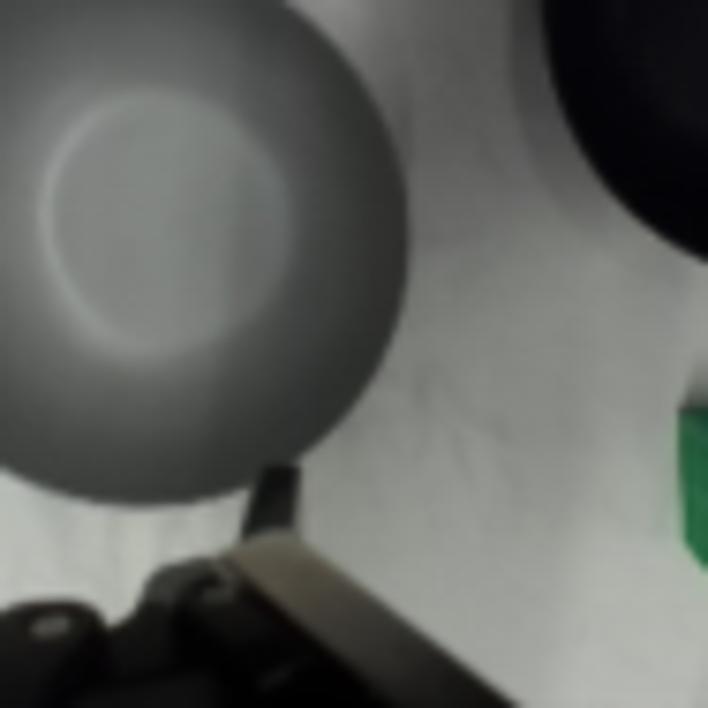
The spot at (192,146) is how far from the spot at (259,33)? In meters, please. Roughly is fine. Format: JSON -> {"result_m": 0.06}
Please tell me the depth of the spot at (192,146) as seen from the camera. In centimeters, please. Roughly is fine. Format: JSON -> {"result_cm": 34}
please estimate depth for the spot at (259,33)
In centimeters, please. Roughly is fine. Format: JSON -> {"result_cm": 30}
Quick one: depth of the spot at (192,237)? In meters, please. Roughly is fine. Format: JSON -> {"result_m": 0.34}
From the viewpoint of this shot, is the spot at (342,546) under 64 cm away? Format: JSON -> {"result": true}
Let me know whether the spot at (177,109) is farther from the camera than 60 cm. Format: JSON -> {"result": false}
